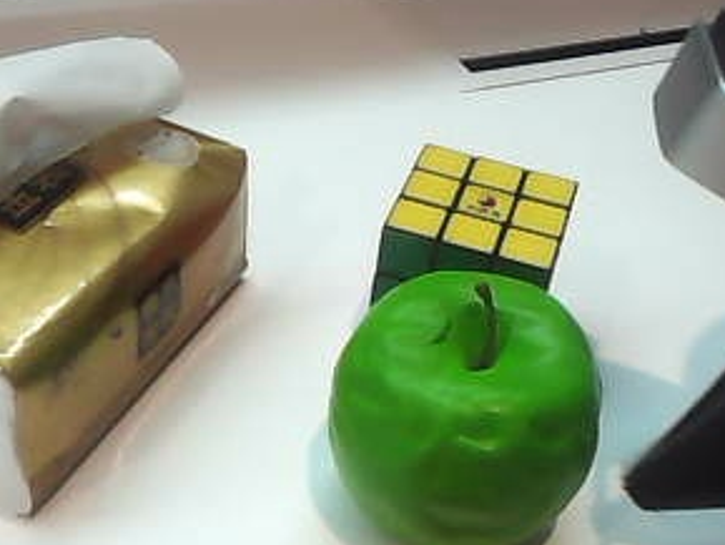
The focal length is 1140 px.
Check whether the distance from the camera to the glossy green apple at (467,413) is below 700 millimeters.
Answer:
yes
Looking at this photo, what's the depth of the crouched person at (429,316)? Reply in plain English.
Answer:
I can't see the crouched person here.
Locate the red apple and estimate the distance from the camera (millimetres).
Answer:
I don't see the red apple anywhere in the frame.
